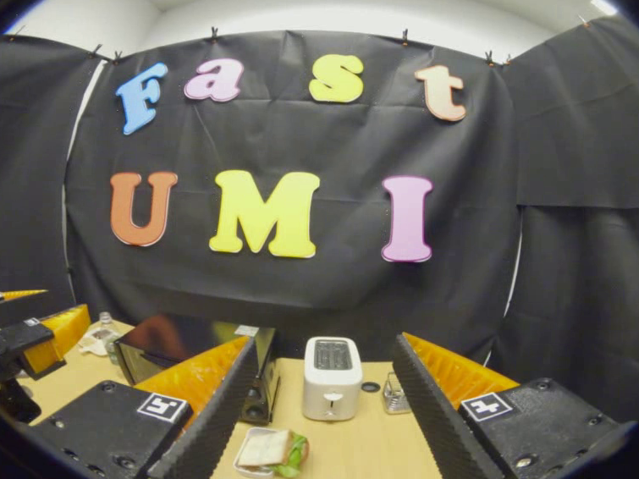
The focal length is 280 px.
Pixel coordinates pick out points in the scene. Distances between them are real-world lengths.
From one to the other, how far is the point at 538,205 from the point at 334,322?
79.2cm

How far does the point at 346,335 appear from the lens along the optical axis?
2.714 feet

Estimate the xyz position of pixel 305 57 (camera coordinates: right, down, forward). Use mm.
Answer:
(-50, -779, 805)

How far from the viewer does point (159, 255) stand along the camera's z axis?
817 mm

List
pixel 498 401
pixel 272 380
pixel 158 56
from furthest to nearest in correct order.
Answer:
pixel 158 56 → pixel 272 380 → pixel 498 401

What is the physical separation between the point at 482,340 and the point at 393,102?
1.006 metres

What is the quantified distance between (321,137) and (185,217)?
542 mm

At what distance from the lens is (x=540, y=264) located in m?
0.624

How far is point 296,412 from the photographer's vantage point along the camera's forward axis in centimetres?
48.9

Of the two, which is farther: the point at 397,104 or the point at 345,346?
the point at 397,104

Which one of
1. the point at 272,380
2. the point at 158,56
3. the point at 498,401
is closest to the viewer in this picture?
the point at 498,401

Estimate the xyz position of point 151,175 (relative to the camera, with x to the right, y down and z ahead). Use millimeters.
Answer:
(-589, -253, 795)

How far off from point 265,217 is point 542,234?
0.889m

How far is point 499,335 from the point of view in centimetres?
75.5

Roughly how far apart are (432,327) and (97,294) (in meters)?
1.306

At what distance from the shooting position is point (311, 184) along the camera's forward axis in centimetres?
83.0

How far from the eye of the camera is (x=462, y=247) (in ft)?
2.587

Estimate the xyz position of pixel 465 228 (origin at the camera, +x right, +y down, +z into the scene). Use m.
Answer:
(0.472, -0.038, 0.787)

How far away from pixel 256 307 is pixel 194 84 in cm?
97.7

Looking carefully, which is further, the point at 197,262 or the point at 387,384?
the point at 197,262

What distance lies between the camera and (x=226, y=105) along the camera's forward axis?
2.694 ft

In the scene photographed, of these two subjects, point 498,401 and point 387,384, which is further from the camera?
point 387,384

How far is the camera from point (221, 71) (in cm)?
80.3
